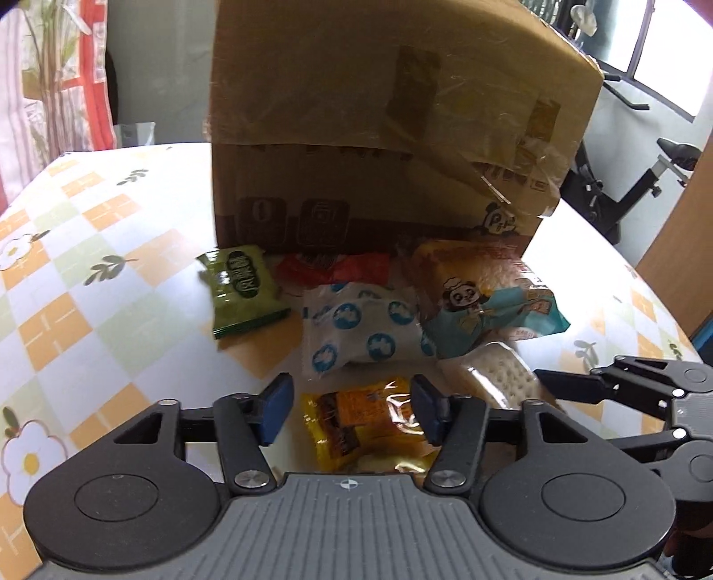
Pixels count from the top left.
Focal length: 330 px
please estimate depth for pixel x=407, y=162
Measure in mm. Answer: Roughly 209mm from the viewpoint.
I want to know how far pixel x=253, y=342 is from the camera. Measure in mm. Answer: Pixel x=253, y=342 sits about 197mm away.
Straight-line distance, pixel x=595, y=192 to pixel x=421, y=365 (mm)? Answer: Estimated: 1314mm.
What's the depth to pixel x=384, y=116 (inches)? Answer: About 7.1in.
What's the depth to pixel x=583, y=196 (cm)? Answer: It's roughly 115.3cm from the lens.
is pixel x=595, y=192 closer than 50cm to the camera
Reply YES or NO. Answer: NO
